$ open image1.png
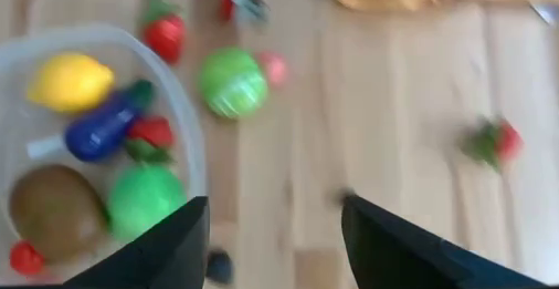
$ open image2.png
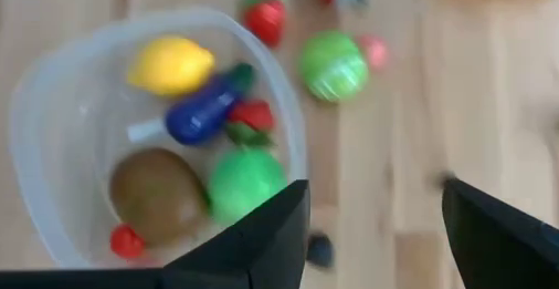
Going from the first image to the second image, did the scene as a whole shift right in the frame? Yes.
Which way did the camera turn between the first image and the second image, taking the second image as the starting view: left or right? Right.
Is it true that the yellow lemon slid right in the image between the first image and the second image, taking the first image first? Yes.
